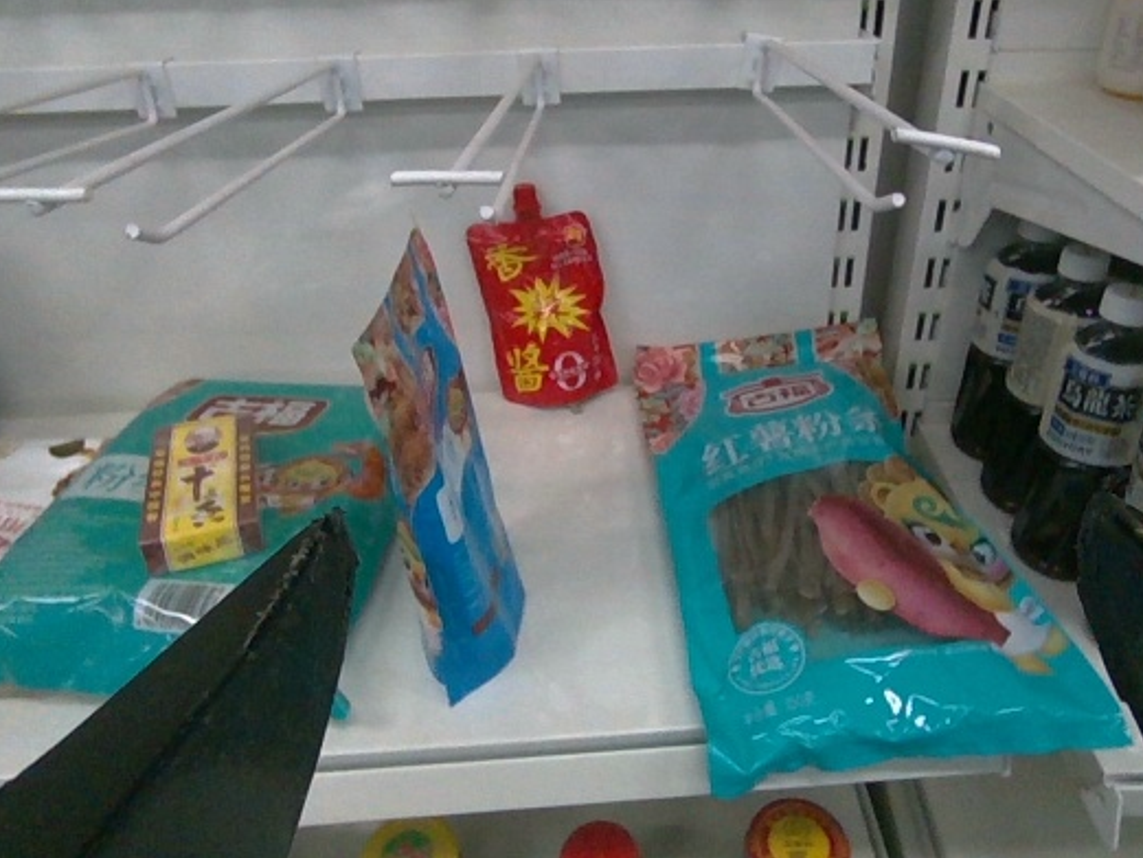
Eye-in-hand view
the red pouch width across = 10 cm
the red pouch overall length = 17 cm
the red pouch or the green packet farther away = the red pouch
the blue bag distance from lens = 40 cm
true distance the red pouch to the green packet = 36 cm
